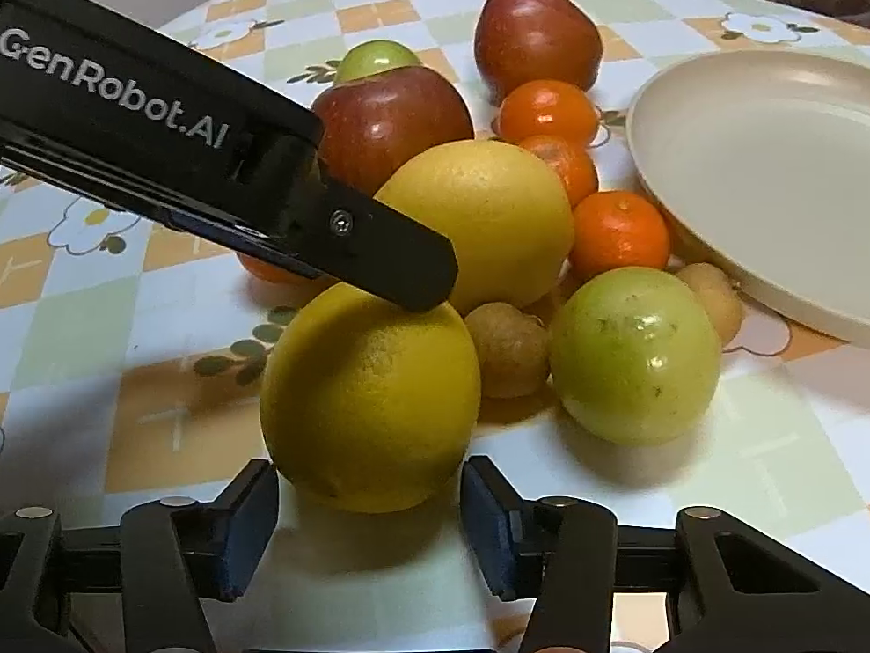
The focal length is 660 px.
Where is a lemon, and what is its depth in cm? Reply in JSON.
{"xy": [372, 392], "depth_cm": 12.8}
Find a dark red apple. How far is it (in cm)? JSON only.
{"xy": [533, 33], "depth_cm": 26.5}
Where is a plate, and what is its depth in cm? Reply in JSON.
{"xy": [866, 213], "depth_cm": 21.0}
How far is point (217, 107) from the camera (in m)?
0.086
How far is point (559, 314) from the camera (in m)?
0.175
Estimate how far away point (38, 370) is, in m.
0.245
